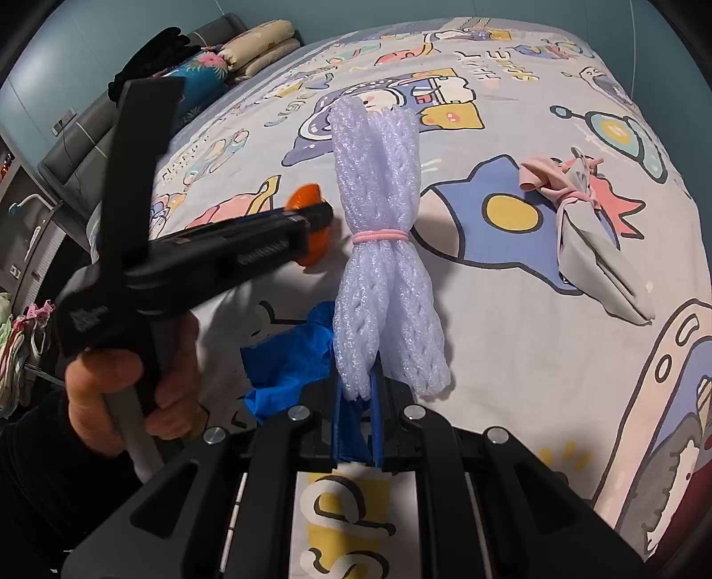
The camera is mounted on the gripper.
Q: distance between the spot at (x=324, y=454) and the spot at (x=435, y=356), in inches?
2.6 inches
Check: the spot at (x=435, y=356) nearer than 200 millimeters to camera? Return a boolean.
true
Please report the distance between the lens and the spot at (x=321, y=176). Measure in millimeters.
265 millimeters
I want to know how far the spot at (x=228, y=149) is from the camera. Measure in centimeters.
44.5 centimeters
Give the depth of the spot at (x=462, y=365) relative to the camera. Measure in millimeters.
131 millimeters
